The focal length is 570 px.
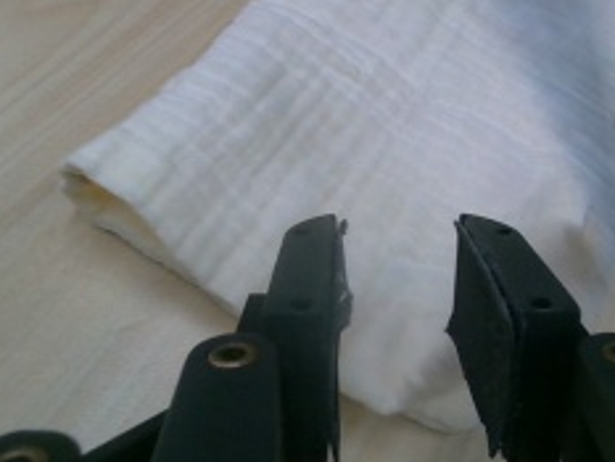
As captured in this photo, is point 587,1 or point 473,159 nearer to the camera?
point 473,159

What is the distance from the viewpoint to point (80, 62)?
19.5 centimetres

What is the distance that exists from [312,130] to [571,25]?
13.6 centimetres

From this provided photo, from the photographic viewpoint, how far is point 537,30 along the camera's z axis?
0.761 ft

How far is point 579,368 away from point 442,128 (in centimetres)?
13.9

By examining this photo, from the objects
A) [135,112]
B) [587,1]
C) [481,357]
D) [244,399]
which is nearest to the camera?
[244,399]

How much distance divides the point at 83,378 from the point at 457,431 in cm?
9.4

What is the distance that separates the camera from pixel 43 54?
0.194 meters

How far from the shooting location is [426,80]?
20.7cm

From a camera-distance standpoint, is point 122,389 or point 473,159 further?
point 473,159

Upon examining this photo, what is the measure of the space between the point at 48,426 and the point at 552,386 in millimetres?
112

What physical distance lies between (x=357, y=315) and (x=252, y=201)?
0.047 meters

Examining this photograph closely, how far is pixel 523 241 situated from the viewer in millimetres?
90

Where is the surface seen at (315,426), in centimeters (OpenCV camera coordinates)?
(0.1, 2.5, 7.4)

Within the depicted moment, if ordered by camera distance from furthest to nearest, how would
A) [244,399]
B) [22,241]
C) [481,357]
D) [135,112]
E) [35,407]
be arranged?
[135,112] > [22,241] > [35,407] > [481,357] > [244,399]

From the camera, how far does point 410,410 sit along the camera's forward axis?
5.68 inches

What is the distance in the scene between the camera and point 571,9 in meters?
0.244

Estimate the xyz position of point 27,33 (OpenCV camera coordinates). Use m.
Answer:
(-0.094, -0.067, 0.198)

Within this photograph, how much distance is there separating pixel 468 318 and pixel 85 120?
140mm

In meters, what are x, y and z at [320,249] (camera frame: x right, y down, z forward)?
(0.002, 0.003, 0.094)

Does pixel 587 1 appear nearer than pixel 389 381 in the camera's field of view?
No

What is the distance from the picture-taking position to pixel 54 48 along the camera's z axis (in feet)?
0.644

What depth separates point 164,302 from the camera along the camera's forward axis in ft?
0.505
